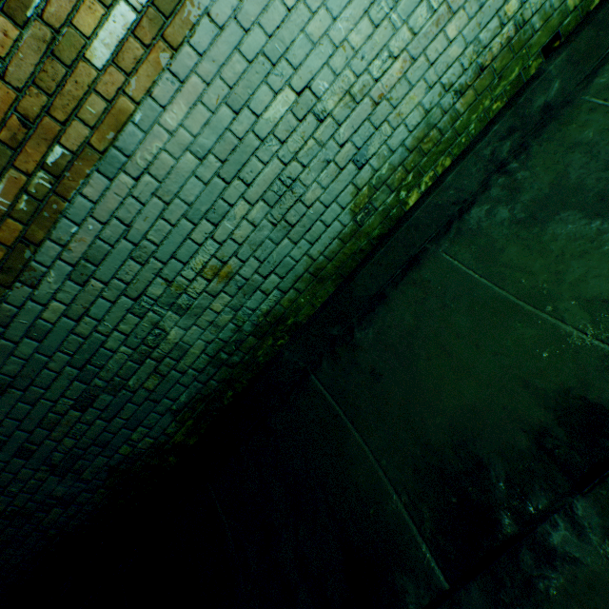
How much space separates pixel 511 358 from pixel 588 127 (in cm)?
151

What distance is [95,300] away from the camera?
187 centimetres

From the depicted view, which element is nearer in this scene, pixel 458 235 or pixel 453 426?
pixel 453 426

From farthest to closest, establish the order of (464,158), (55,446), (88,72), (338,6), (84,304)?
(55,446) → (464,158) → (84,304) → (338,6) → (88,72)

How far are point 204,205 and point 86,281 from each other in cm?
83

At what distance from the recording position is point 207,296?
2.04 metres

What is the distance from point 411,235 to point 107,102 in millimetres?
1901

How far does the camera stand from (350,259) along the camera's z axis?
2205mm

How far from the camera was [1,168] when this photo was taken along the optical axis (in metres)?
1.49

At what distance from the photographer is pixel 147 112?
5.11ft

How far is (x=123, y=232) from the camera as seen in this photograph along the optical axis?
1.75m

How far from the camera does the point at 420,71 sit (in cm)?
181

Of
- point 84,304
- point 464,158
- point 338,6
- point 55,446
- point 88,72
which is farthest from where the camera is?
point 55,446

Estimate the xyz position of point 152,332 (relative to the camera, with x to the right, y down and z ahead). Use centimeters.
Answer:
(-102, 19, 205)

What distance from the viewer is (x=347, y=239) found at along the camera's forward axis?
2.13 metres

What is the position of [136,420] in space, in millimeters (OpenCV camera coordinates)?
(-1266, 871, 2295)

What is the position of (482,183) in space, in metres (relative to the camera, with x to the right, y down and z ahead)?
(1.23, -0.84, 2.10)

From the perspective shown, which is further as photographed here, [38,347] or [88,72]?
[38,347]

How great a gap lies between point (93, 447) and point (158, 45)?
263 cm

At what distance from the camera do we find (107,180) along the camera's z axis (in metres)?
1.63

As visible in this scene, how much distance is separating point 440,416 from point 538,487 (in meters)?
0.51

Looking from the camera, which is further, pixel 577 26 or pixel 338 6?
pixel 577 26

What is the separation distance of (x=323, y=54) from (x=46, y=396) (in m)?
2.72
